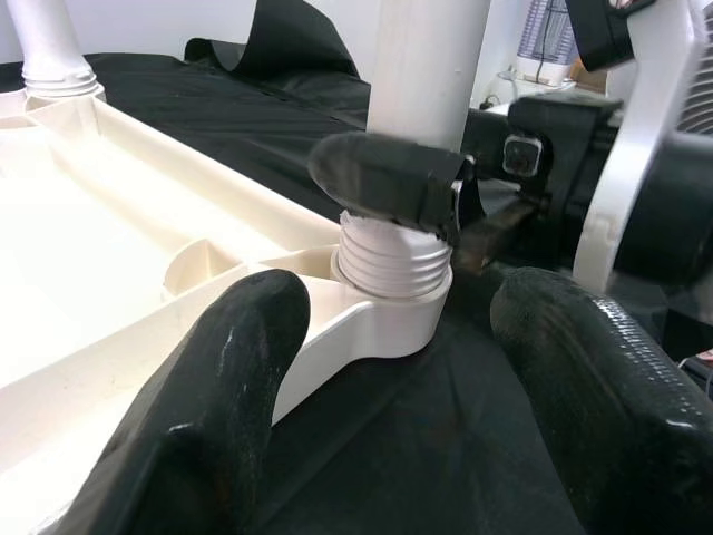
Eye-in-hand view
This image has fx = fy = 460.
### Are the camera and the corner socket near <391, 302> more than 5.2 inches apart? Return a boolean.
True

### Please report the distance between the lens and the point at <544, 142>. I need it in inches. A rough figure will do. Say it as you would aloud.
Five inches.

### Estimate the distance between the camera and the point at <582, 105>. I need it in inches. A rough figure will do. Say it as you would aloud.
Five inches.

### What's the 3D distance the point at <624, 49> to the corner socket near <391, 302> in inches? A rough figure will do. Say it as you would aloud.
Four inches.

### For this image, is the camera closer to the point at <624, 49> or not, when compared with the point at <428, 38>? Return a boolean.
True

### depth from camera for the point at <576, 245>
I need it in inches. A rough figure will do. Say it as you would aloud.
Five inches.

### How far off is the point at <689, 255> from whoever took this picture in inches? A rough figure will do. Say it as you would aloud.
Four inches.

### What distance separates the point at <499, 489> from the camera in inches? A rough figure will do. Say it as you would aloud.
Six inches.

